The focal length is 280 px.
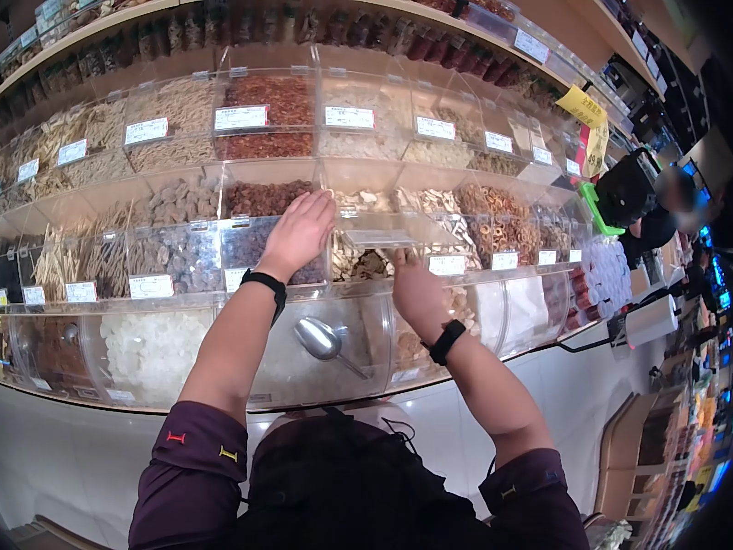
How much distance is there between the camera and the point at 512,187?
82.0 centimetres

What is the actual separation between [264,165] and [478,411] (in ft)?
1.92

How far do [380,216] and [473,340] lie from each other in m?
0.36

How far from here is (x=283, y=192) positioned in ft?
1.82

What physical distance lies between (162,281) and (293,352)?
0.43m

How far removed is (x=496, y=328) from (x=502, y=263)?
34.7 centimetres

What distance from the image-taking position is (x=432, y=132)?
51.9 centimetres

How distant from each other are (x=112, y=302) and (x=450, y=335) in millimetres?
669

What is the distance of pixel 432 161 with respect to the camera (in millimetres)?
610

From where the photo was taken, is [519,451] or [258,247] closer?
[519,451]

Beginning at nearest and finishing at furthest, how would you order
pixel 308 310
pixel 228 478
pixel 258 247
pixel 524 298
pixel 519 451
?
pixel 228 478 → pixel 519 451 → pixel 258 247 → pixel 308 310 → pixel 524 298

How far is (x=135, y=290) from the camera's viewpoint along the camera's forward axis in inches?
14.85

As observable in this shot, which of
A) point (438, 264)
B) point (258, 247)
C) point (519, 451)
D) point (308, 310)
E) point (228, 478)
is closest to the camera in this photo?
point (228, 478)

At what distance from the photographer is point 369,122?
0.48 m

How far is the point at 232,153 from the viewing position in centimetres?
46.7

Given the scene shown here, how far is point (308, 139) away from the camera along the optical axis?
48.6cm

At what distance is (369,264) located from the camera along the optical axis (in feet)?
1.93

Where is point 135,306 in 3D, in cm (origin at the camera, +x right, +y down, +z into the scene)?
(-48.2, 7.0, 44.4)

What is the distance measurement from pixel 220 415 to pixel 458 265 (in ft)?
1.70

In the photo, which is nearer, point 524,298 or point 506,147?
point 506,147

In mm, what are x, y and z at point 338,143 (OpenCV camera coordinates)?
(-52, -260, 514)

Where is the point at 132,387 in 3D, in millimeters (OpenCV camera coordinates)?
(-608, 308, 510)

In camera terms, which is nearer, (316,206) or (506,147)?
(316,206)
